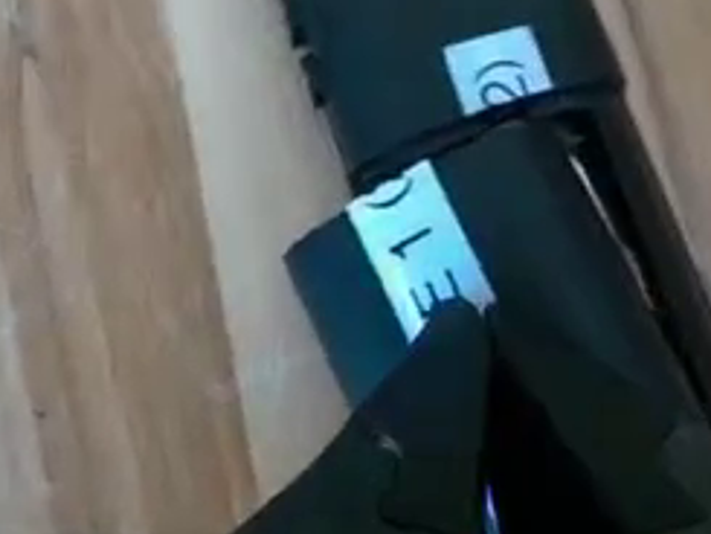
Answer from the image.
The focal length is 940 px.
Operator: the camera and the point at x=518, y=332 more than 0.2 meters apart? Write 1 for yes and 0 for no.
Robot: 0
Operator: Find the depth of the point at x=393, y=471. Use m. Round it.
Robot: 0.07 meters
Operator: Distance from camera: which is greater, the point at x=74, y=219 or the point at x=686, y=474?
Robot: the point at x=74, y=219
Operator: depth of the point at x=509, y=332
Use m. Round it.
Robot: 0.10 meters
Operator: Report the depth value at the point at x=155, y=140. Use m. Round it.
Robot: 0.14 meters
Operator: Estimate the camera's range to the point at x=155, y=518. Use m. Round it.
Robot: 0.13 meters
Operator: How much distance lies between the point at x=393, y=471 and the point at x=509, y=332, point to point? Use m. Round it.
Robot: 0.03 meters
